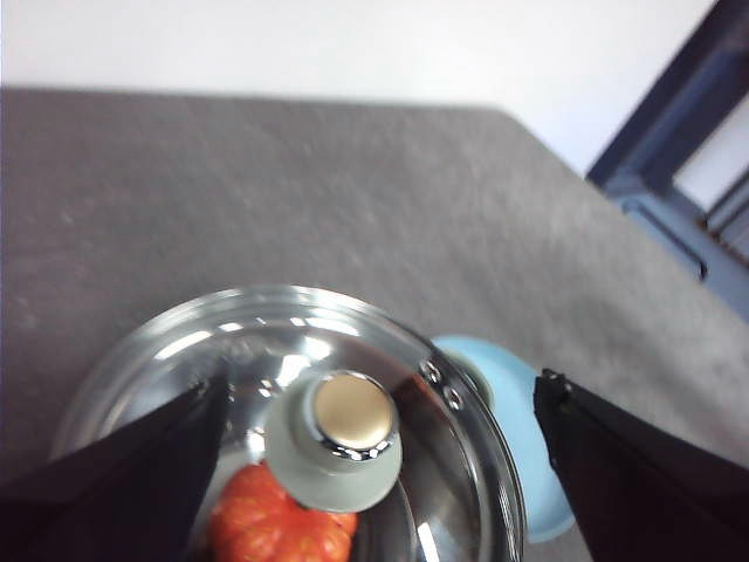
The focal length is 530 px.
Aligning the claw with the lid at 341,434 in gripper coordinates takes 20 mm to the left and 74 mm down.
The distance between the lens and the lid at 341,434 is 234 mm.
